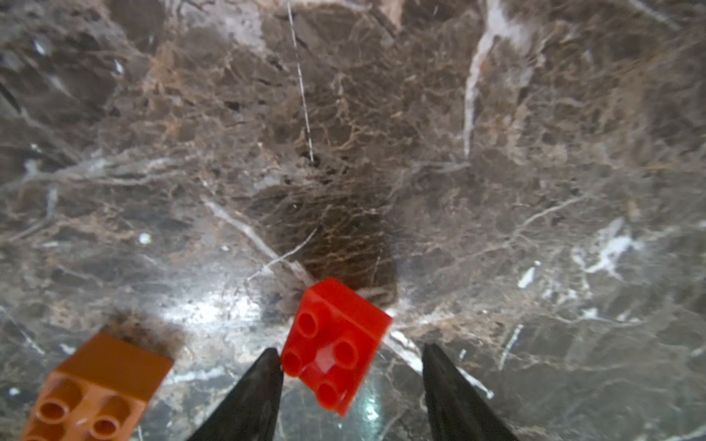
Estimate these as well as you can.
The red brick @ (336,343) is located 15mm from the end effector's fingertips.
